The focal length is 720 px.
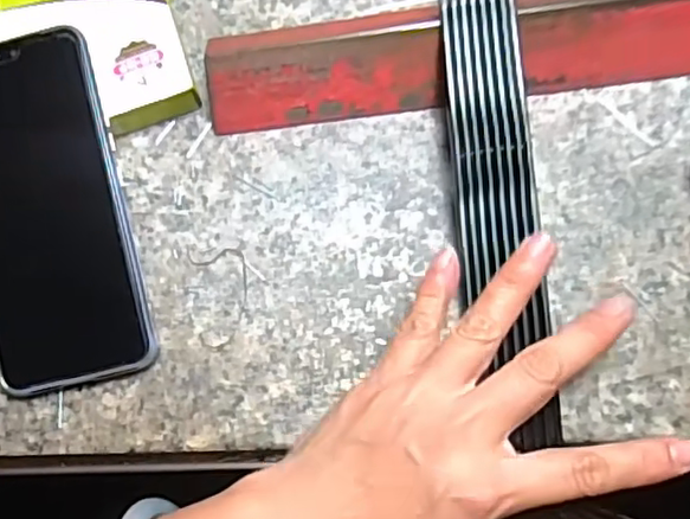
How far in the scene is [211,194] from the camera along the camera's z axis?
34.2cm

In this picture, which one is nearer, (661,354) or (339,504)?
(339,504)

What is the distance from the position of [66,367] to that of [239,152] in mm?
130

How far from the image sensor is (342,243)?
337 millimetres

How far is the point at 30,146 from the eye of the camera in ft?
1.05

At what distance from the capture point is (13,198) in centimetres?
31.5

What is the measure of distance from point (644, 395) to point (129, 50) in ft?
0.90

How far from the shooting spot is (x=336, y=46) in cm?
34.1

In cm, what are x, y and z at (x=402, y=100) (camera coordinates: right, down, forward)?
(2.2, -7.0, 35.3)

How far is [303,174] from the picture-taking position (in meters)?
0.35

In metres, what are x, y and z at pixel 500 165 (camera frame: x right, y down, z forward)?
(0.062, -0.037, 0.331)

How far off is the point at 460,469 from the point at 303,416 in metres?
0.08

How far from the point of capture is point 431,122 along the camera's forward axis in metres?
0.35

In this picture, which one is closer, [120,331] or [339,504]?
[339,504]

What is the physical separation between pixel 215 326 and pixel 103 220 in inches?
2.71

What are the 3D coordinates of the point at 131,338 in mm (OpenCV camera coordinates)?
(-96, 35, 307)

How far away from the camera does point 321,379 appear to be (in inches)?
12.46

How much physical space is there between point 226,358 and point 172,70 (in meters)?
0.14

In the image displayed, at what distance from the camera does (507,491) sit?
25.7 centimetres

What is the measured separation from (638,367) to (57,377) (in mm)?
253
